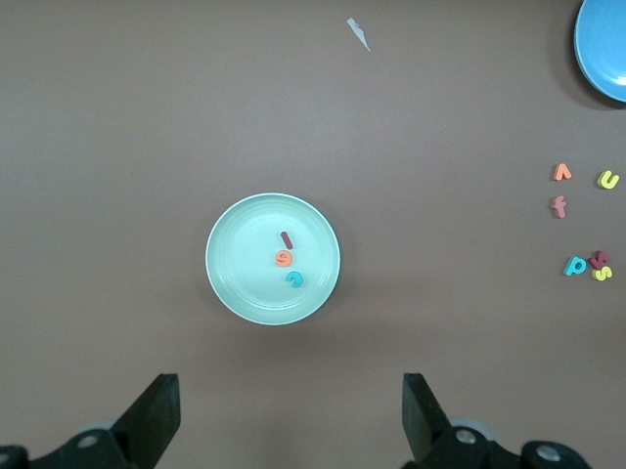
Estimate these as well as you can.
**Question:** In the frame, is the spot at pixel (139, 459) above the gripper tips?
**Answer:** No

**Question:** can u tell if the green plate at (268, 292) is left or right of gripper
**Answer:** Left

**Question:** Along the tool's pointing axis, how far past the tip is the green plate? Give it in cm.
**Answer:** 41 cm

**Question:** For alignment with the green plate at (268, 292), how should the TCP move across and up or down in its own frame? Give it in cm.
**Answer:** Left by 6 cm, then down by 6 cm

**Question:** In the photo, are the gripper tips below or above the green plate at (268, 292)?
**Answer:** Below

